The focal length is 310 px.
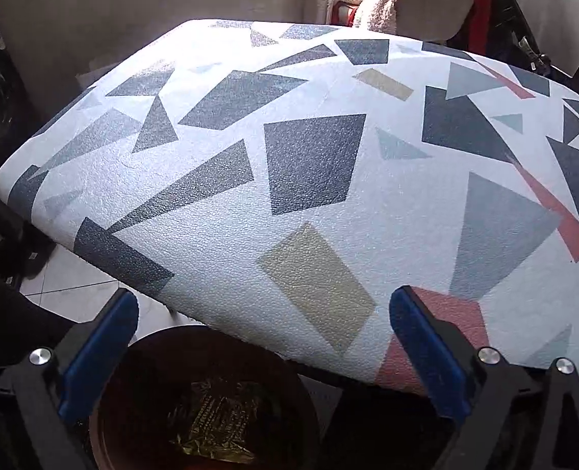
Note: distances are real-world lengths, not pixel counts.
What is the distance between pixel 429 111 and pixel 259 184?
0.22 metres

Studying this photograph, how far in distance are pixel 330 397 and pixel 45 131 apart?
66.9 cm

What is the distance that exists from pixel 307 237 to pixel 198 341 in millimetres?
222

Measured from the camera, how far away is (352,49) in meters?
0.44

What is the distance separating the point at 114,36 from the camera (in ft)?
3.07

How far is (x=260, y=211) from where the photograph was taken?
9.62 inches

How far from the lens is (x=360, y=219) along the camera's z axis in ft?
0.77

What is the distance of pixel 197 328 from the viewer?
340 mm

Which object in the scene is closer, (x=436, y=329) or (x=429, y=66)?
(x=436, y=329)

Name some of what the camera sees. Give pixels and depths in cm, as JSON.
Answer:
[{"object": "tiled floor", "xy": [76, 285], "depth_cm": 75.9}, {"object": "table", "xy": [316, 163], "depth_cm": 27.5}]

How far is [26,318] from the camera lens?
0.841 feet

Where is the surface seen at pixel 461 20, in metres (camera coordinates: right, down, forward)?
(0.591, -0.681, 0.741)

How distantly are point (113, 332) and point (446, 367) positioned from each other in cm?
10.3

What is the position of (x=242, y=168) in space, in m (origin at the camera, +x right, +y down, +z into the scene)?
(-0.042, -0.060, 0.276)

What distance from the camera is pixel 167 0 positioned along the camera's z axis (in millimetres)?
899

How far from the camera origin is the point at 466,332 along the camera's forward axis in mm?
175

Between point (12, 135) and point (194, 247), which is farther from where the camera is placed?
point (12, 135)

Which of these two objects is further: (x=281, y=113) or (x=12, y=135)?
(x=12, y=135)
